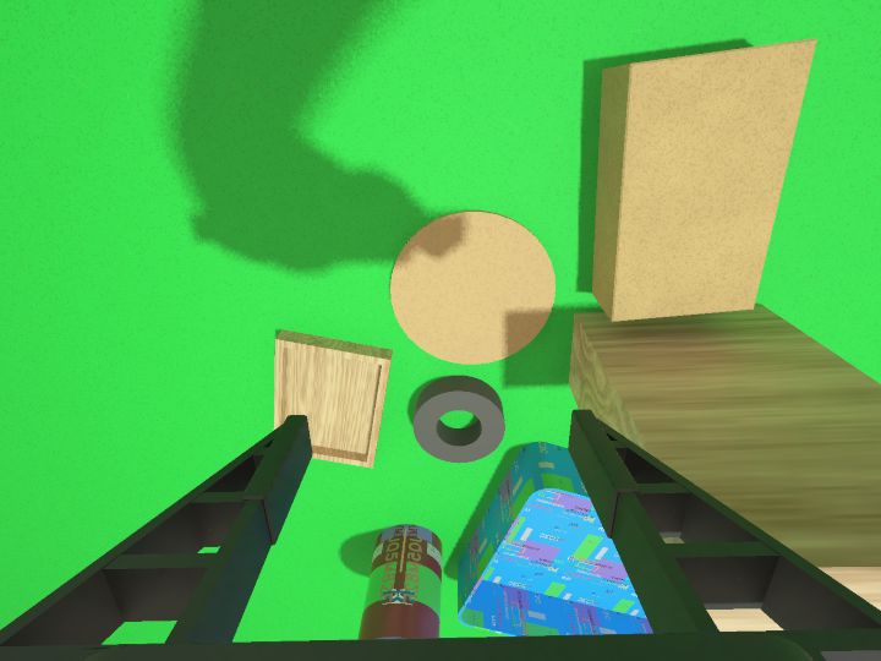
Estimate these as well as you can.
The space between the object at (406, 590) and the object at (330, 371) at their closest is 0.081 meters.
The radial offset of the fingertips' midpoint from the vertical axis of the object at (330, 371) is 0.137 meters.
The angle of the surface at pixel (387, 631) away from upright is 0 degrees.
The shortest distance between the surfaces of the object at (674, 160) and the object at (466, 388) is 0.093 meters.
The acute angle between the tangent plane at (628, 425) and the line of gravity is 0 degrees.
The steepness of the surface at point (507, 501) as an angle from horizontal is 90 degrees.
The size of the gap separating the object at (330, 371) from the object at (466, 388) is 0.023 meters.
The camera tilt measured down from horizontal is 62 degrees.
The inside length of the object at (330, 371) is 0.088 meters.
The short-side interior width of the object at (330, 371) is 0.065 meters.
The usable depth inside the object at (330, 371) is 0.008 meters.
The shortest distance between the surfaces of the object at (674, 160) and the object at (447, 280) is 0.023 meters.
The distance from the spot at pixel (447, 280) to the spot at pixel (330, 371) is 0.104 meters.
